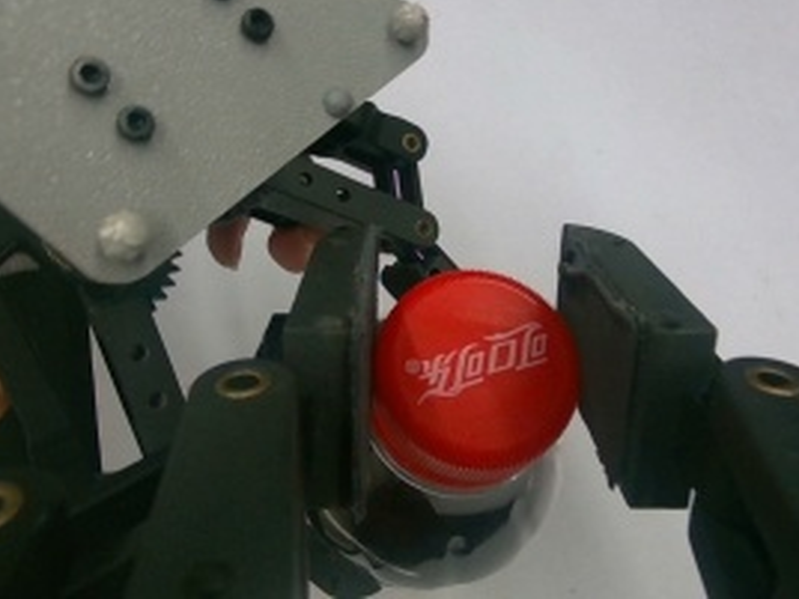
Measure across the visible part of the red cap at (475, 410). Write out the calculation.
Real size ≈ 2.8 cm
Edge pixels: (475, 272), (475, 487)
Apparent size = 487 - 272 = 215 px
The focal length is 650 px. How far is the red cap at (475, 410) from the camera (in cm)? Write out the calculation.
Distance from the camera = focal length · real size / apparent size = 650 · 2.8 / 215 = 8.5 cm
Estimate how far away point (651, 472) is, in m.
0.077
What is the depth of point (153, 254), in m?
0.080
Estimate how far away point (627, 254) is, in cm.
9.1
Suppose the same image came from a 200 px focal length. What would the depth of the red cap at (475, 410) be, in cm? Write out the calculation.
Distance from the camera = focal length · real size / apparent size = 200 · 2.8 / 215 = 2.6 cm
